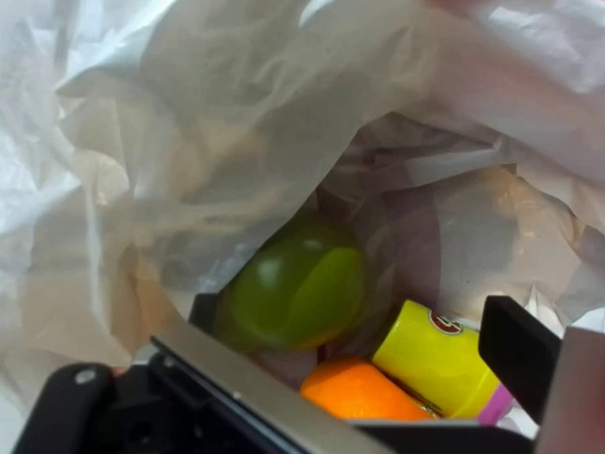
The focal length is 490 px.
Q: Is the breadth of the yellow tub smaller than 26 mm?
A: nope
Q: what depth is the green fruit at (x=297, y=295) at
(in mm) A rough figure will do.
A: around 201 mm
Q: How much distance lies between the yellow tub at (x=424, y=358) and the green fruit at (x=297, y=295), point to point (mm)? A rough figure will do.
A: around 74 mm
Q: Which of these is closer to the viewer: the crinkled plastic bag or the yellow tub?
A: the crinkled plastic bag
